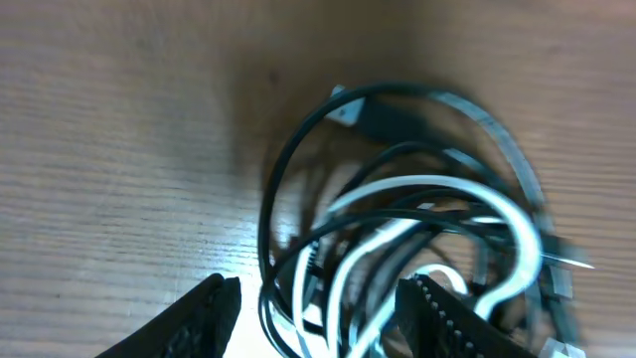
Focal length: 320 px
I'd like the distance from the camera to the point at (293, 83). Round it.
about 12 centimetres
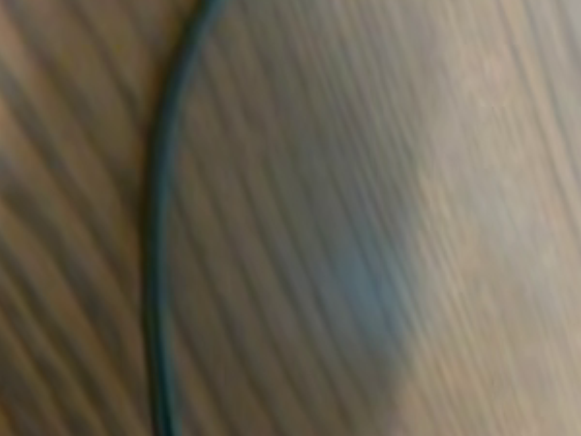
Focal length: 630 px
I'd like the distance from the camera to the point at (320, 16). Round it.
about 17 centimetres
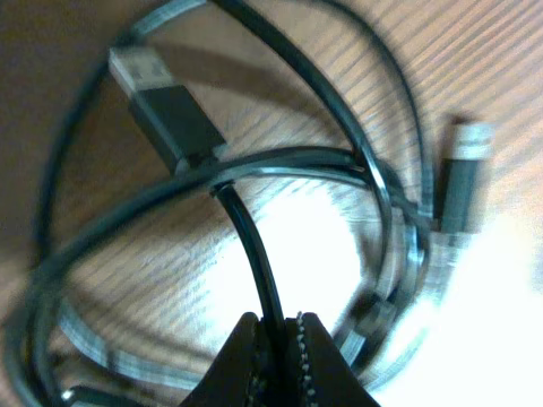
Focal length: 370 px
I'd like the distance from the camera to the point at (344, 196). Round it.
about 13 centimetres
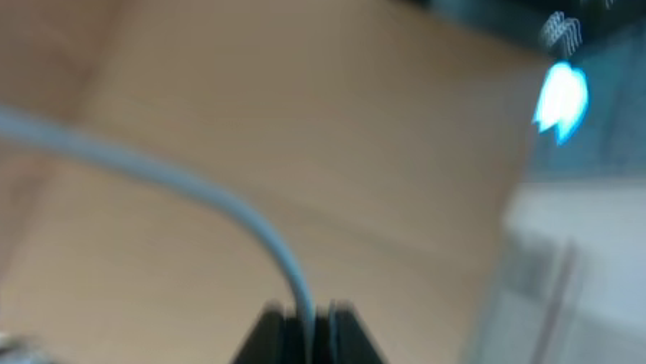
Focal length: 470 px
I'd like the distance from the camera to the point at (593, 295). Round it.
about 263 centimetres
